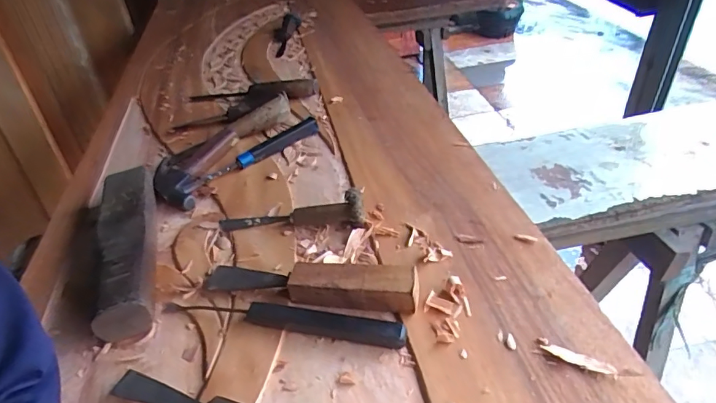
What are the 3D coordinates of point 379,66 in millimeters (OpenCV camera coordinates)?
(43, -276, 916)

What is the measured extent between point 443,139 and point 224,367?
0.429 meters

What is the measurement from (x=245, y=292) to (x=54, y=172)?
1.219 m

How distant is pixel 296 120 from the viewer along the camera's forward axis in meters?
0.742

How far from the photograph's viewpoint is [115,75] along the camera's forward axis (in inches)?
53.94

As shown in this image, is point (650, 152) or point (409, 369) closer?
point (409, 369)

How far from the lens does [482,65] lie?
2.710 metres

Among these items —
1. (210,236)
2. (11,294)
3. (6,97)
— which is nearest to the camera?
(11,294)

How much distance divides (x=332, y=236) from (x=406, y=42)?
2470 mm

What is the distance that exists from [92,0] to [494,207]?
1314 millimetres

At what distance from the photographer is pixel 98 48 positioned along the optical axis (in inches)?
52.67

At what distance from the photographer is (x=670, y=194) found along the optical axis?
57.5 cm

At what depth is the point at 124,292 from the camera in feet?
1.402

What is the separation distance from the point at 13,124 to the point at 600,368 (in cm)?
155.4

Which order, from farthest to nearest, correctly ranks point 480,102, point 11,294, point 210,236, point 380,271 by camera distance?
1. point 480,102
2. point 210,236
3. point 380,271
4. point 11,294

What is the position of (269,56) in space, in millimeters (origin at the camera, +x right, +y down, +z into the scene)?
(-191, -314, 971)

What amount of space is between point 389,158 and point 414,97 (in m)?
0.181

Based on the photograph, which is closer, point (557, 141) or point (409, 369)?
point (409, 369)

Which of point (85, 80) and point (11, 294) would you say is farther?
point (85, 80)

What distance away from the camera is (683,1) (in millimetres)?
1139

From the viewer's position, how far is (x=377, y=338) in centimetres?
40.8

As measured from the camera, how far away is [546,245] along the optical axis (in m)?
0.482

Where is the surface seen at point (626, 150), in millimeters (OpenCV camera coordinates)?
(391, -75, 651)
